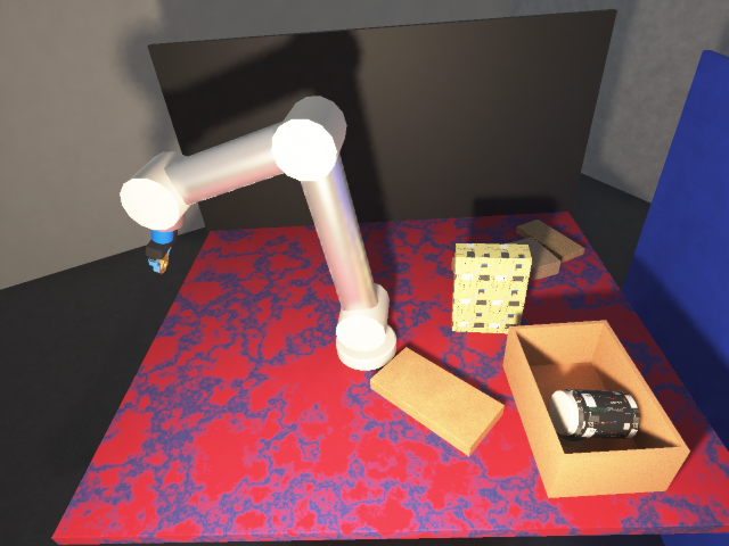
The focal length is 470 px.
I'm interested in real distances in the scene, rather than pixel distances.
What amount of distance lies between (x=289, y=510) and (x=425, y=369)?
386 millimetres

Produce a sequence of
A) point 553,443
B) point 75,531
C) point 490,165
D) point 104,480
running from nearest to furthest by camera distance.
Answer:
point 553,443
point 75,531
point 104,480
point 490,165

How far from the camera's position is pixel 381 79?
1.298 m

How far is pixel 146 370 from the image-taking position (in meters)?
1.110

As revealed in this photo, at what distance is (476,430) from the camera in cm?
88.5

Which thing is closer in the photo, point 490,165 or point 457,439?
point 457,439

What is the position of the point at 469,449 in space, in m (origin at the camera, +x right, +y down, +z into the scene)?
(0.194, 0.327, 0.863)

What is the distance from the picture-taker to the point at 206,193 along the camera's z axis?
33.66 inches

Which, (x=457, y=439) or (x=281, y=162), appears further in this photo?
(x=457, y=439)

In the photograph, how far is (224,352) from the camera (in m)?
1.140

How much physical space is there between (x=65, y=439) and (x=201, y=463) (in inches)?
61.67

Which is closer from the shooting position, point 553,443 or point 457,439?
point 553,443

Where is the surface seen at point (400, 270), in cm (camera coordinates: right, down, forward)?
(10.4, -0.8, 135.3)

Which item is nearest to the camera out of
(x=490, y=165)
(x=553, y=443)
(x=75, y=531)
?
(x=553, y=443)

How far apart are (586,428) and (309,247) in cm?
94.0

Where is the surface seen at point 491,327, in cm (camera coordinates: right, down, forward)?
(30.3, 12.9, 111.5)

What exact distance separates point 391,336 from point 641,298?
1.049 meters

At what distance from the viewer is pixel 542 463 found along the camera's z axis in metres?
0.822

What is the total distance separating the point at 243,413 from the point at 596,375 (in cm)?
75.7

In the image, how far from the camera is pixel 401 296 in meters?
1.260

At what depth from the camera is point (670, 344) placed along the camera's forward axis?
1474mm

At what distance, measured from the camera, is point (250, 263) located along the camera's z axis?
4.707 ft

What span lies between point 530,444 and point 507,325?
11.74 inches
